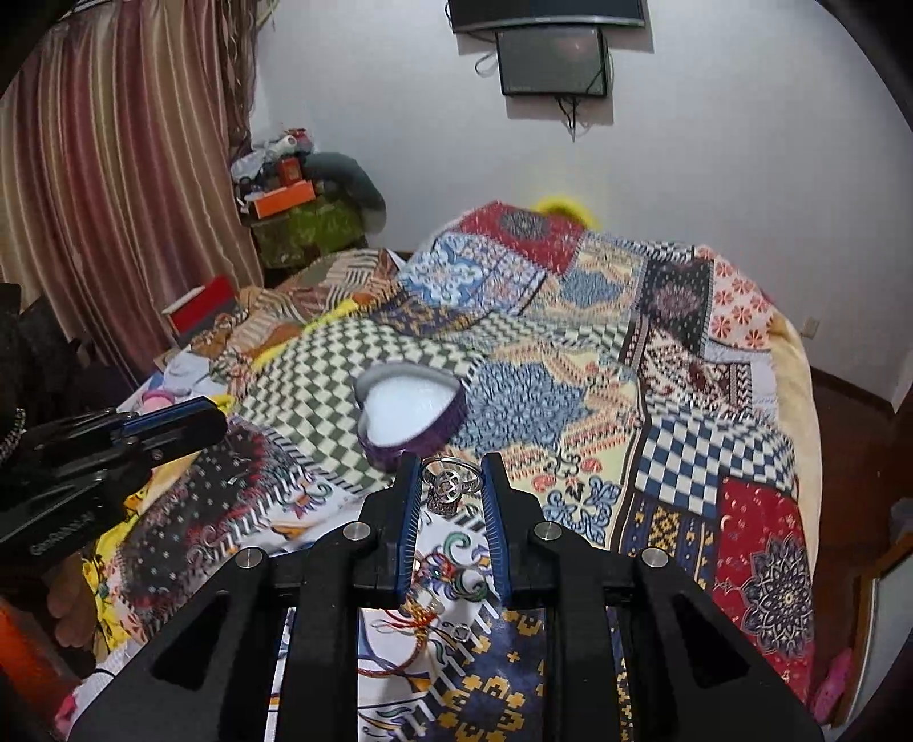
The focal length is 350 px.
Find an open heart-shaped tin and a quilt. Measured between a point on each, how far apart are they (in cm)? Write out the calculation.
Open heart-shaped tin: at (408, 411), depth ≈ 30.0 cm
Quilt: at (600, 399), depth ≈ 29.3 cm
Gap in the image plane ≈ 16.9 cm
Depth gap = 30.0 - 29.3 = 0.7 cm
Total distance = √(gap in the image plane² + depth gap²) = √(16.9² + 0.7²) = 16.9 cm
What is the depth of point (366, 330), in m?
0.41
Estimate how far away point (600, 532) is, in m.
0.20
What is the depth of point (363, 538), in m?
0.07
